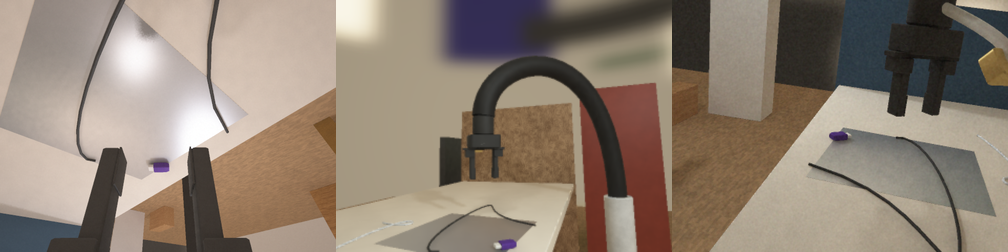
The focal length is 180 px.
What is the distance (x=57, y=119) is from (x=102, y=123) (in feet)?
0.20

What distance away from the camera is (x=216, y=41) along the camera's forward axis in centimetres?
18.2

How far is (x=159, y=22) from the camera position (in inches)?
6.65

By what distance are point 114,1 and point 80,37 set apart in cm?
4.9

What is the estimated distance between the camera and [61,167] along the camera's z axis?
0.36m

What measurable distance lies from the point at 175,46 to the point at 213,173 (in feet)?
7.05

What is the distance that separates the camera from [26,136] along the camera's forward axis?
285 mm

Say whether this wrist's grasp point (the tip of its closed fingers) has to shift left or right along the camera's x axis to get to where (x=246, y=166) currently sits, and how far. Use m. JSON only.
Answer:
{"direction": "right", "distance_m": 0.889}

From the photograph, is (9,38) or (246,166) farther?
(246,166)

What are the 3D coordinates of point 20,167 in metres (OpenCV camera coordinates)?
(-0.285, 0.080, 0.353)

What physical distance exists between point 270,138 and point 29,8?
1.88 m

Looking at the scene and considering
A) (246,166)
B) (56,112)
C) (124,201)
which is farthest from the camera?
(246,166)

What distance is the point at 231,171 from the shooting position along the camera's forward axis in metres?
2.12

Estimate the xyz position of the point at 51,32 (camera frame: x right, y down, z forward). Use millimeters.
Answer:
(-112, -89, 174)

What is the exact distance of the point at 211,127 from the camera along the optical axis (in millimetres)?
273

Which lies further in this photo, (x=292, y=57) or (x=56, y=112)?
(x=56, y=112)

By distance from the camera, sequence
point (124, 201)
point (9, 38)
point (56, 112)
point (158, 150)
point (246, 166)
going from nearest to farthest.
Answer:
point (9, 38), point (56, 112), point (158, 150), point (124, 201), point (246, 166)

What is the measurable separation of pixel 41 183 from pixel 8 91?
0.26 meters

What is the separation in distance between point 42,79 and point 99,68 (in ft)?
0.23

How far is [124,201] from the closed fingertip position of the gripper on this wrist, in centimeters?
40.6

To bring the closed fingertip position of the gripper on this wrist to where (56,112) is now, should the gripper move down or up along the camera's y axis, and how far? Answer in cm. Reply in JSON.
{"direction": "up", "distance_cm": 3.9}

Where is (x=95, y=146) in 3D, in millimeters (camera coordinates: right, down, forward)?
(-121, 35, 307)

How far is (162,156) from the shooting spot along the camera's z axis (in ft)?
1.08

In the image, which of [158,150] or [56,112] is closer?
[56,112]

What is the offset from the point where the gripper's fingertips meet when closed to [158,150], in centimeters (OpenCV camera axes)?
(-0.7, 1.9, 17.7)

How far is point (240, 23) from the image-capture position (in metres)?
0.17

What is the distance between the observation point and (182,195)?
2.63m
